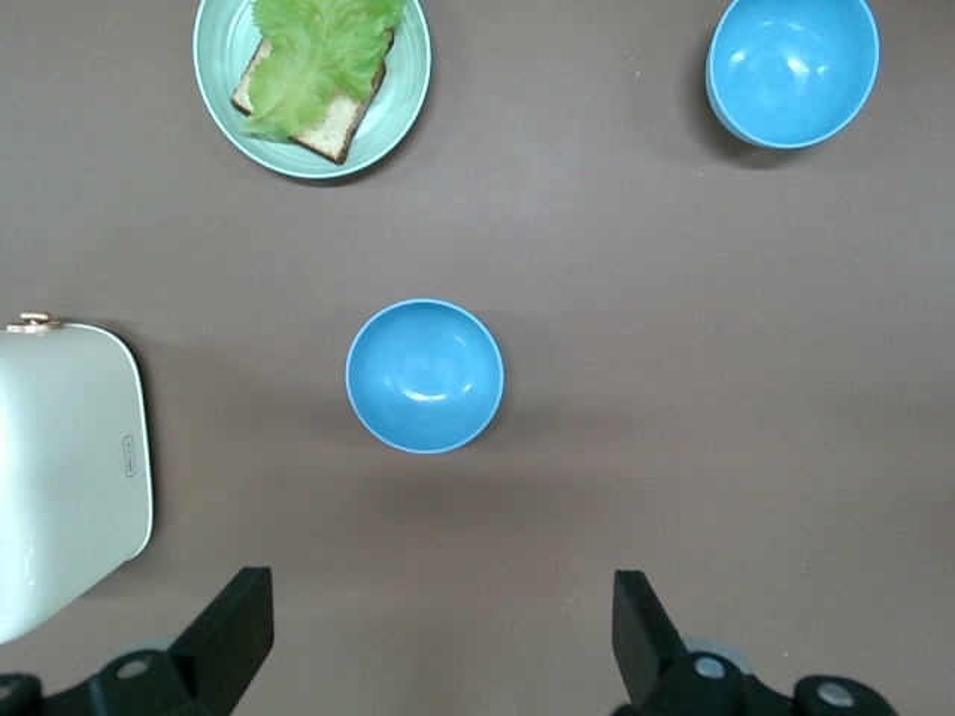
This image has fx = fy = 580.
Align with the blue bowl near (423, 366): left or right?
Left
The blue bowl near (423, 366) - up or down from the tool axis in the wrist image?
Up
Give the straight-line distance between the toaster and the tool tip. In m, please.
0.418m
How far must you still advance to be level with the blue bowl near (423, 366) (m)?
0.375m
